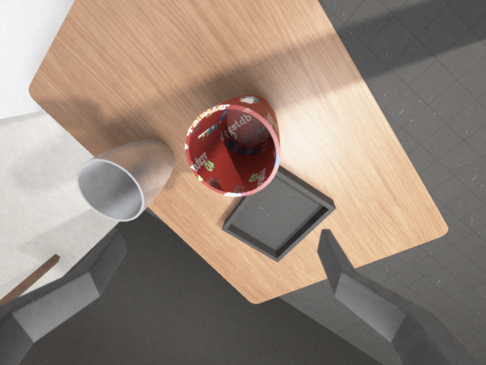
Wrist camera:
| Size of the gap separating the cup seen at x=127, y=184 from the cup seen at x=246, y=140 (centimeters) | 8.1 |
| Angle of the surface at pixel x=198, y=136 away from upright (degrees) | 2 |
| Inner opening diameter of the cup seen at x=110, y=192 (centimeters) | 8.6 |
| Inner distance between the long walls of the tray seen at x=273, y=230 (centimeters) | 11.2 |
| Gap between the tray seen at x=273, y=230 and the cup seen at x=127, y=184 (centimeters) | 12.5 |
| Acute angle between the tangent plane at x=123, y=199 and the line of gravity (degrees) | 3 |
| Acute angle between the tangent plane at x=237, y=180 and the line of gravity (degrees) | 2 |
